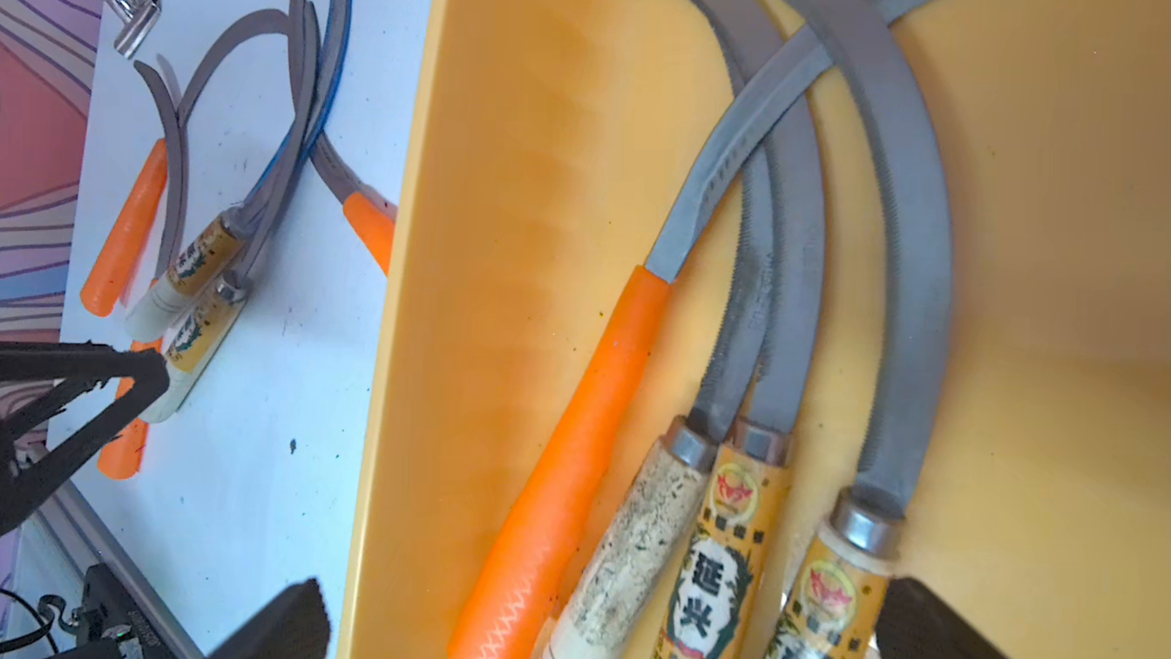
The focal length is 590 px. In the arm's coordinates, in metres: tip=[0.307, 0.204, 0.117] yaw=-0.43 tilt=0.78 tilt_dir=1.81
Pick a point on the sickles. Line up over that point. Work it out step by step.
Sickles: pixel (786, 264)
Going straight down, the gripper lands at: (762, 510)
Offset right in the image ~ 0.006 m
Offset up in the image ~ 0.064 m
Image right, in the arm's axes = (cos(yaw), sin(yaw)) = (cos(-0.43), sin(-0.43)) = (0.909, -0.417)
Image up, in the arm's axes = (-sin(yaw), cos(yaw)) = (0.417, 0.909)
Move = offset right * image right + offset up * image up = 0.006 * (0.909, -0.417) + 0.064 * (0.417, 0.909) = (0.032, 0.056) m
New position = tip + move = (0.307, 0.204) + (0.032, 0.056) = (0.339, 0.260) m
Length of the move = sqrt(0.032**2 + 0.056**2) = 0.064 m
Already lined up (within 0.02 m)? 0.064 >= 0.02, so no
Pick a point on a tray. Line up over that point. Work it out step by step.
Tray: pixel (1157, 321)
Going straight down, the gripper lands at: (762, 510)
Offset right in the image ~ 0.088 m
Offset up in the image ~ 0.047 m
Image right, in the arm's axes = (cos(yaw), sin(yaw)) = (cos(-0.43), sin(-0.43)) = (0.909, -0.417)
Image up, in the arm's axes = (-sin(yaw), cos(yaw)) = (0.417, 0.909)
Move = offset right * image right + offset up * image up = 0.088 * (0.909, -0.417) + 0.047 * (0.417, 0.909) = (0.100, 0.006) m
New position = tip + move = (0.307, 0.204) + (0.100, 0.006) = (0.407, 0.210) m
Length of the move = sqrt(0.100**2 + 0.006**2) = 0.100 m
Already lined up (within 0.02 m)? 0.100 >= 0.02, so no
